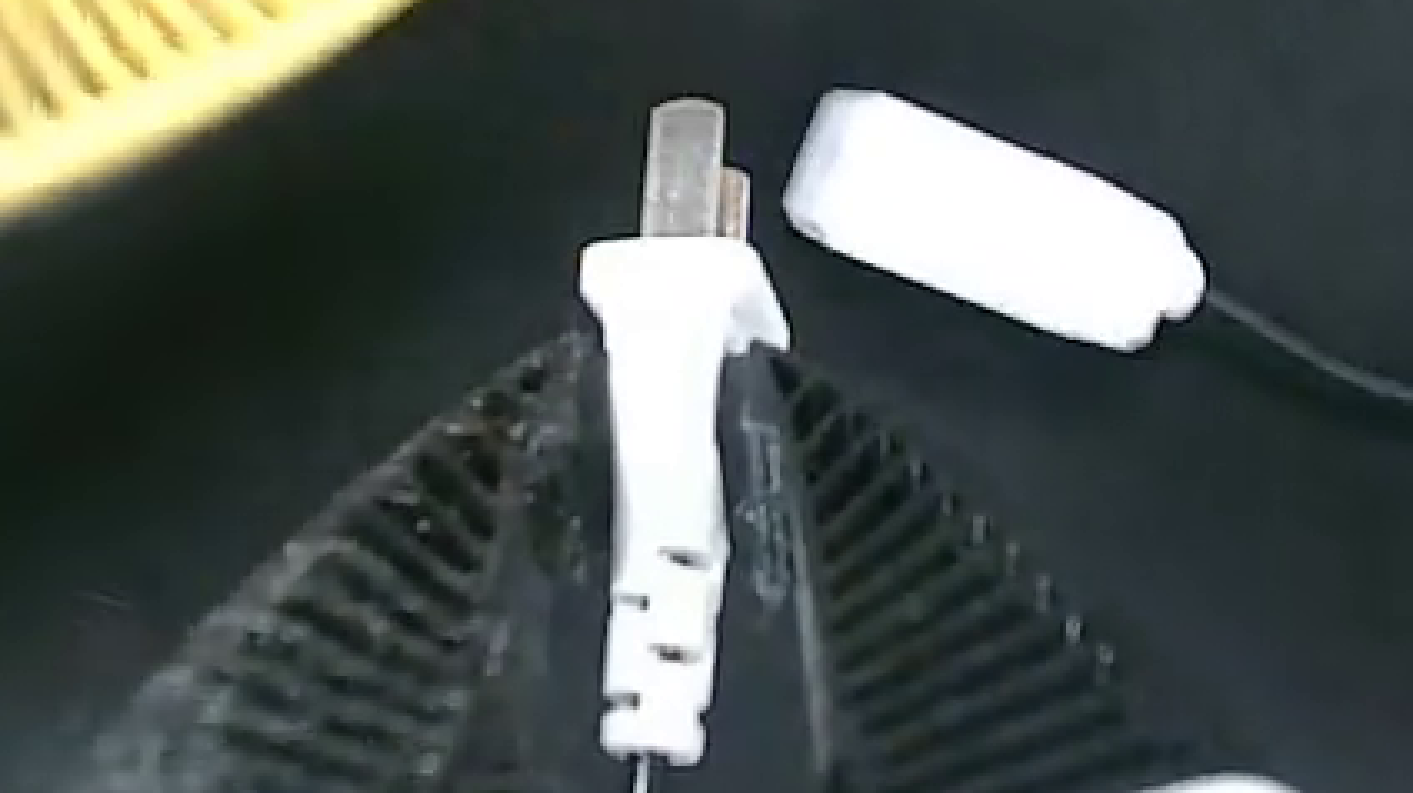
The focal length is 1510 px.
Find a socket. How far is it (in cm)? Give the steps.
Position in the image: (998, 221)
Edges: (802, 150), (1197, 302)
Span in the image = sqrt((1197 - 802)**2 + (302 - 150)**2) = 423 px
True span ~ 5.7 cm
Depth = focal length * true span / span in the image = 1510 * 5.7 / 423 = 20.3 cm
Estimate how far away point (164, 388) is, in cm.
21.8
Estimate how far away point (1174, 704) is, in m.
0.088
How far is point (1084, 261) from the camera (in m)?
0.194
